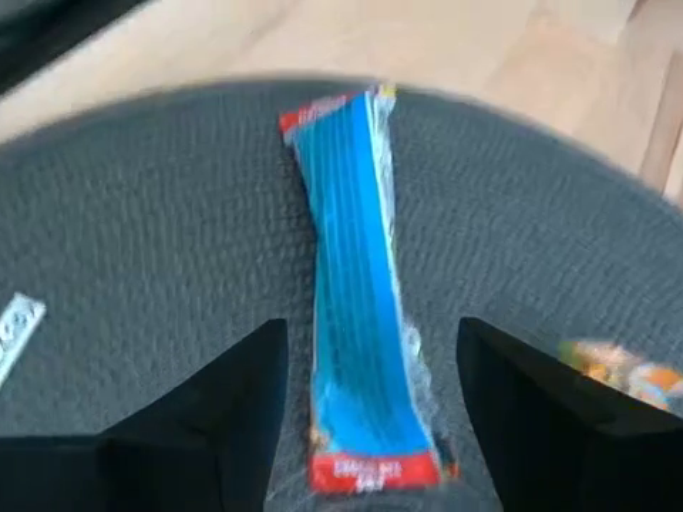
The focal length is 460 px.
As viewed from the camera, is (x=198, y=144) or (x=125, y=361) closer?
(x=125, y=361)

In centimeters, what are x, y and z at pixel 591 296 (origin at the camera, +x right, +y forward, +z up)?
(8.6, 16.2, -1.4)

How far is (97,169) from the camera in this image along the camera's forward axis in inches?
5.92

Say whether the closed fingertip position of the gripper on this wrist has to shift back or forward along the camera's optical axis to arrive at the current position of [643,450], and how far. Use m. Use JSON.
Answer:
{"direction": "back", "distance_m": 0.058}

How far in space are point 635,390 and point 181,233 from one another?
0.14m

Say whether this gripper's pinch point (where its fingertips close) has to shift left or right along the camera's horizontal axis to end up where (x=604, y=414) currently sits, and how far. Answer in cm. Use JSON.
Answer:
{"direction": "right", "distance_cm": 2.8}

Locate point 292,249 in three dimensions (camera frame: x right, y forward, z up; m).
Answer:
(-0.016, 0.150, 0.002)

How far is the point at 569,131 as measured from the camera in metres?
0.20

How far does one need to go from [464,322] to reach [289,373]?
0.178 feet

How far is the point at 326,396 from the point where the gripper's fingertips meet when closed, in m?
0.03

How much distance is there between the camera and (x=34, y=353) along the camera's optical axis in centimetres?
12.2

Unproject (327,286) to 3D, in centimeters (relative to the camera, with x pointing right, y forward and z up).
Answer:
(-0.4, 13.4, -0.9)

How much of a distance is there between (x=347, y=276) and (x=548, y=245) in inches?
3.22

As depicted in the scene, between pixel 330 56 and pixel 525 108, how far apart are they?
0.09 m

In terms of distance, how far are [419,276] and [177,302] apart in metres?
0.08

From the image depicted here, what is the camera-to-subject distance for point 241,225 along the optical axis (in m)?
0.15

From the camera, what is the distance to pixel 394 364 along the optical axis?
0.405ft

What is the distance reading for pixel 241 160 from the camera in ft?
0.53

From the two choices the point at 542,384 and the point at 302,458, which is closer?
the point at 542,384

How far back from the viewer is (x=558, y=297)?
15.9 centimetres

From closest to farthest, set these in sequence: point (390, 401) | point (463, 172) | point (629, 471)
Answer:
point (629, 471), point (390, 401), point (463, 172)

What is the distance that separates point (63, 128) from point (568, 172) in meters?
0.19

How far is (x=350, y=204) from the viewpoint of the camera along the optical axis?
13.9 centimetres

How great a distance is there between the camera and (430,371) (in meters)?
0.14

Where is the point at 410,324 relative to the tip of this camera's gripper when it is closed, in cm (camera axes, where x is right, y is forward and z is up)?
(1.4, 3.5, -0.3)

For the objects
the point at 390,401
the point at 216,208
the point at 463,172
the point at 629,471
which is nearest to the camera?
the point at 629,471

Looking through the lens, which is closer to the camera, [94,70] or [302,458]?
[302,458]
